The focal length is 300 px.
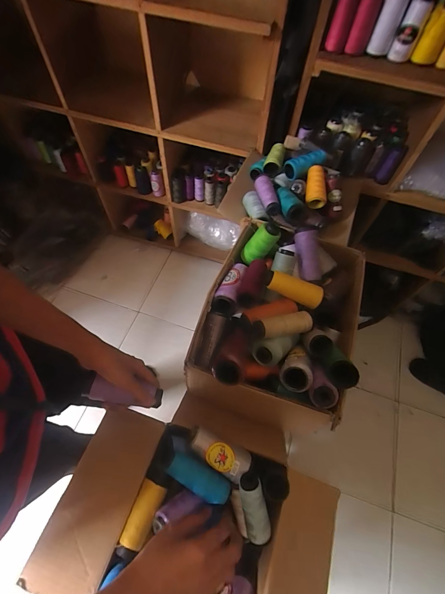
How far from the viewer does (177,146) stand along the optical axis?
1.13 metres

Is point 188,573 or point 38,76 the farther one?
point 38,76

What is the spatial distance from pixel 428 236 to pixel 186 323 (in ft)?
3.34

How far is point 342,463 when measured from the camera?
107.3 centimetres

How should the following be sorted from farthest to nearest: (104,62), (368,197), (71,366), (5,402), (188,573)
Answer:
1. (104,62)
2. (368,197)
3. (71,366)
4. (5,402)
5. (188,573)

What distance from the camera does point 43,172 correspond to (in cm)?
136.9

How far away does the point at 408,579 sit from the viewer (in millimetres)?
917

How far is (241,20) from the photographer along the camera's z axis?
2.167ft

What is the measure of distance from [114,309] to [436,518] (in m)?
1.50

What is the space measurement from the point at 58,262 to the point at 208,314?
1122 millimetres

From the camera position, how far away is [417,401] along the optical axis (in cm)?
121.1

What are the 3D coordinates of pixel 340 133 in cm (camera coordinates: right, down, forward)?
(34.3, -47.3, 86.2)

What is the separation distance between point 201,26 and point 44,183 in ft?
3.37

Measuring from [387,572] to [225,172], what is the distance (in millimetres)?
1496

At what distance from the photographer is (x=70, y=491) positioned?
0.48 m

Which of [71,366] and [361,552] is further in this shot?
[361,552]

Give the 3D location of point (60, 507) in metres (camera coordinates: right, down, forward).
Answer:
(-0.252, 0.327, 0.463)

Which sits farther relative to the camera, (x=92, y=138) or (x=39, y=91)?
(x=92, y=138)

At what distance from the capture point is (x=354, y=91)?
788 mm

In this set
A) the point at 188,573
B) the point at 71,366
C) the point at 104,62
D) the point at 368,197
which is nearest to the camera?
the point at 188,573

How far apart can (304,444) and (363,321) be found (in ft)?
2.04

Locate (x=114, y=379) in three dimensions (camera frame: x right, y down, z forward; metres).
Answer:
(-0.161, 0.122, 0.441)

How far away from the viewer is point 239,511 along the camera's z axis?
1.591ft
